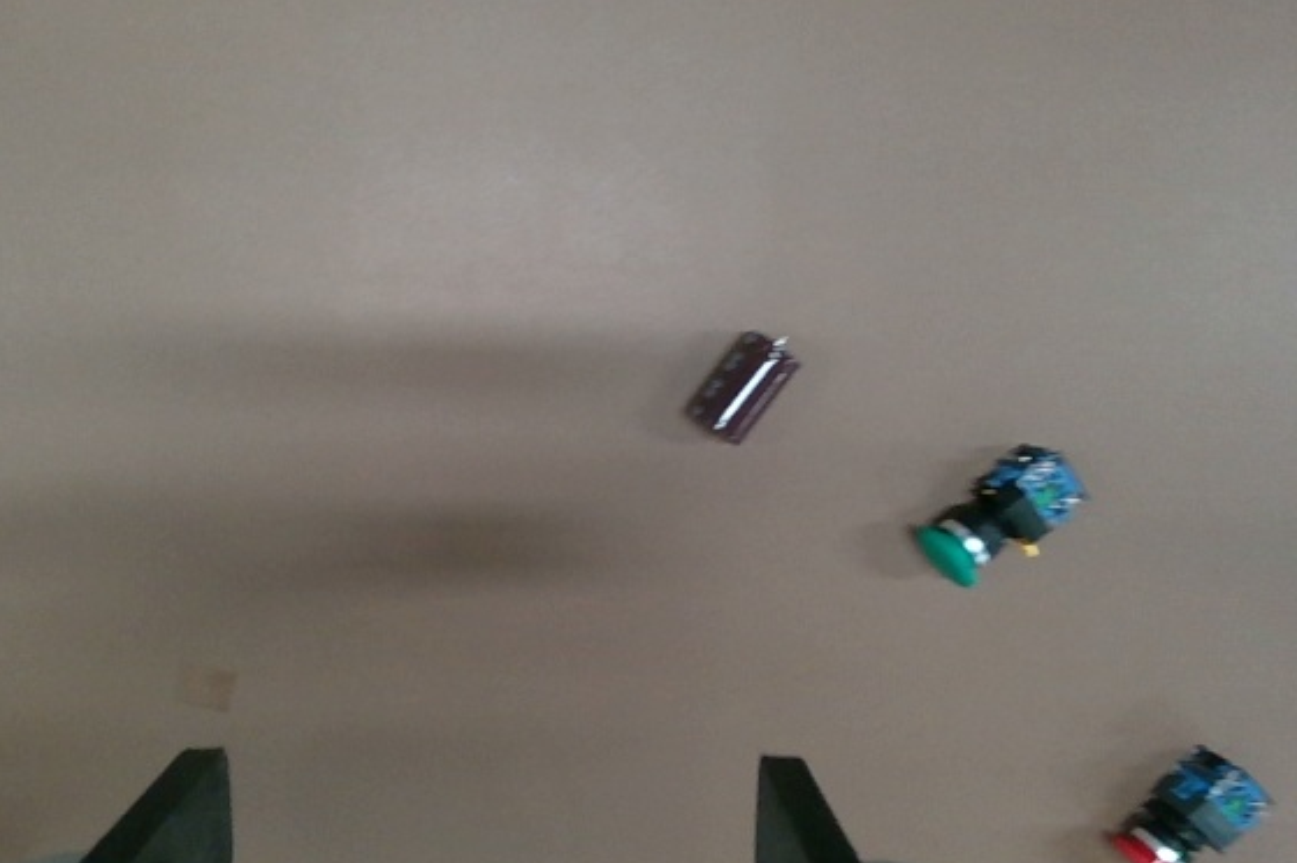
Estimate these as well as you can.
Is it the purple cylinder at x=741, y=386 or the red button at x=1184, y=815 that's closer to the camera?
That's the purple cylinder.
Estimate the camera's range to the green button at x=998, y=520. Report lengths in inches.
About 17.9 inches from the camera.
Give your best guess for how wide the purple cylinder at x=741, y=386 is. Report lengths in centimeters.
Around 3.3 centimeters across.
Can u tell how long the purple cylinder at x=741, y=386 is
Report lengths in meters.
About 0.058 meters.
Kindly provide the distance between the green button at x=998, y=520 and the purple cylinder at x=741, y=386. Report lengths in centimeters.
It comes to 15.3 centimeters.
